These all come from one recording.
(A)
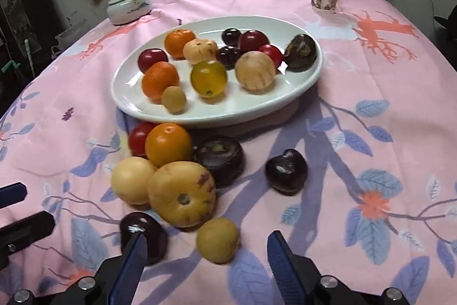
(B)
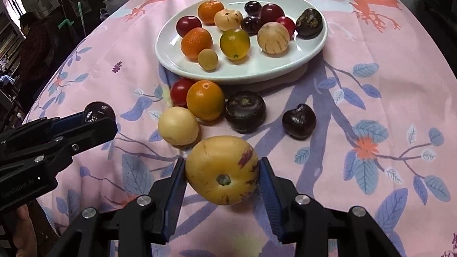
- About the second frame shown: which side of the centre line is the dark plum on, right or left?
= right
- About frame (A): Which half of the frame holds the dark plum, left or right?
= left
